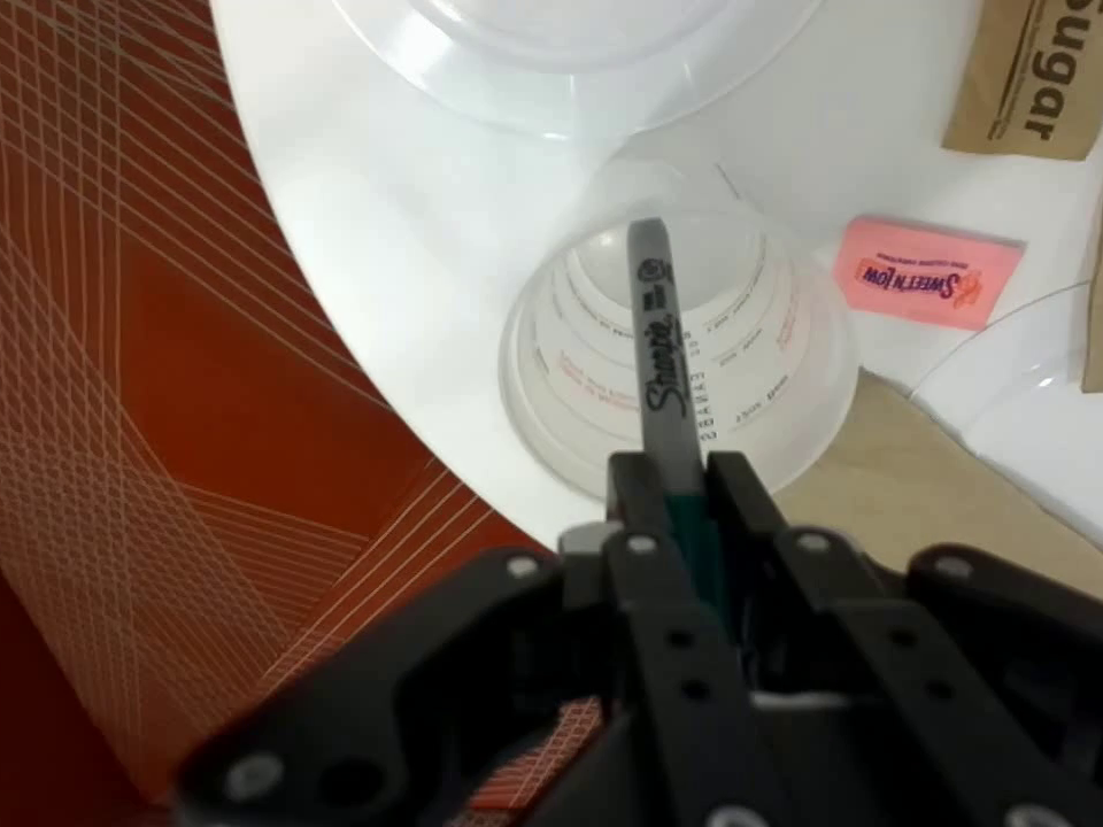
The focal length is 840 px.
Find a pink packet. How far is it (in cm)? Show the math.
Location: (922, 273)
Edge pixels: (838, 258), (1002, 289)
Size in the image = sqrt((1002 - 838)**2 + (289 - 258)**2) = 167 px
Actual size ~ 6.2 cm
Depth = focal length * actual size / size in the image = 840 * 6.2 / 167 = 31.2 cm
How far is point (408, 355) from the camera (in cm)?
35.4
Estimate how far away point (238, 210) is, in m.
0.61
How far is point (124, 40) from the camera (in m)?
0.56
